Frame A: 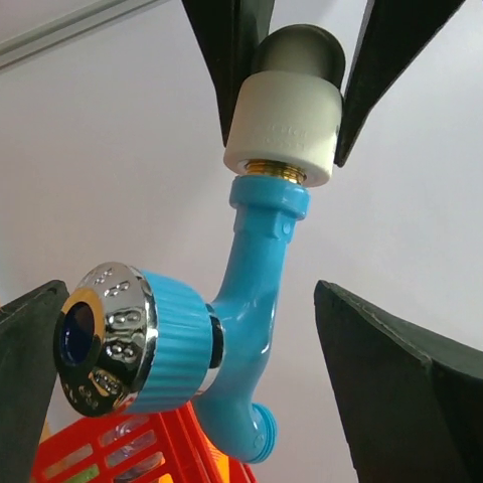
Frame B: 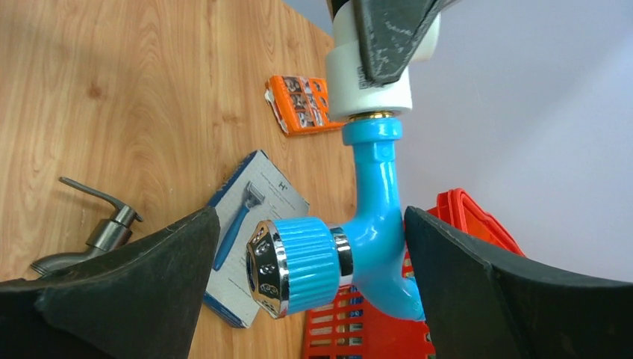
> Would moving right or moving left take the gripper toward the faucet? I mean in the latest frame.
left
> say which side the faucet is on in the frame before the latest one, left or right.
left
